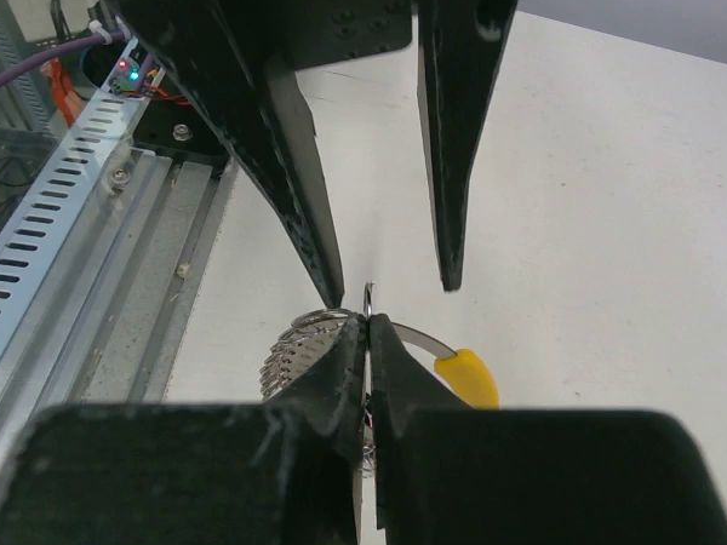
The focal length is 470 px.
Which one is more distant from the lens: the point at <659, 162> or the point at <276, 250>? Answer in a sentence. The point at <659, 162> is the farther one.
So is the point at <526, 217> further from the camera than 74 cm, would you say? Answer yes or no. no
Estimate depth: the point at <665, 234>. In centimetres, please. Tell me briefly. 40.4 cm, roughly.
